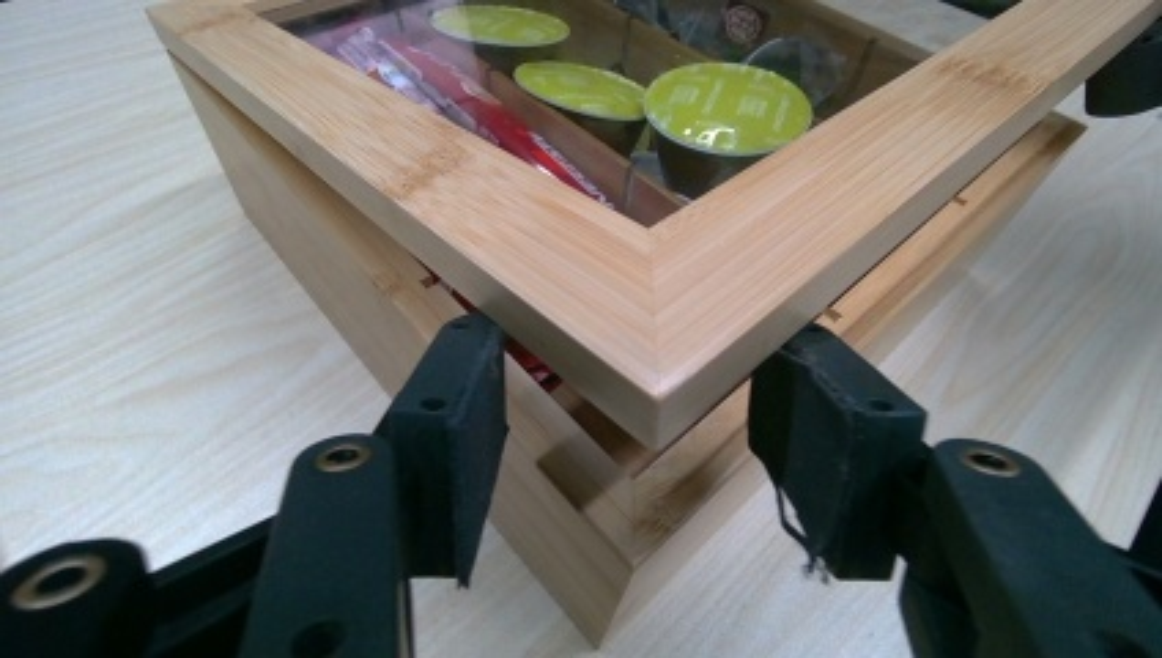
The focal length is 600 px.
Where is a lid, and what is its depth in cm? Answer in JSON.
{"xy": [727, 108], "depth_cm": 18.7}
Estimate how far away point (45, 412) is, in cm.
19.6
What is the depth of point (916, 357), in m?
0.234
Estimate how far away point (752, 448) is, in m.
0.101
